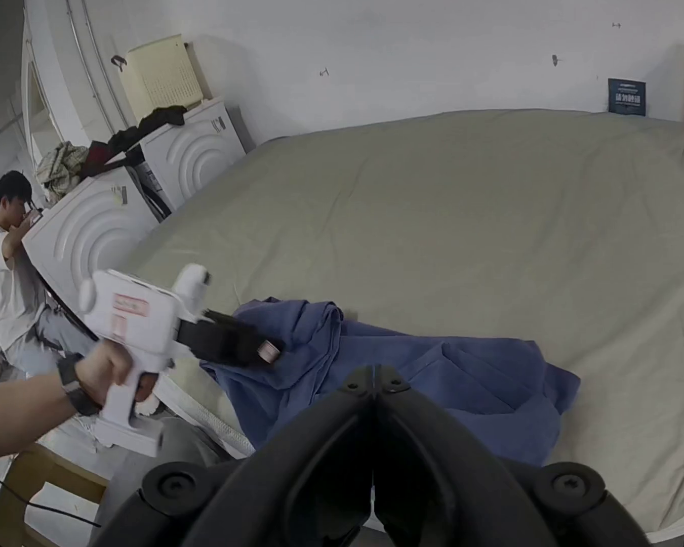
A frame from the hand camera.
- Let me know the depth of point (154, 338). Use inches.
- roughly 9.2 in
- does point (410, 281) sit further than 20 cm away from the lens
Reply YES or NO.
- YES
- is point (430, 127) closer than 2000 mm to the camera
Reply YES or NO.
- YES
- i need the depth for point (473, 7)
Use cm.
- roughly 64.4 cm
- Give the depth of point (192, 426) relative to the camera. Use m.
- roughly 0.374 m
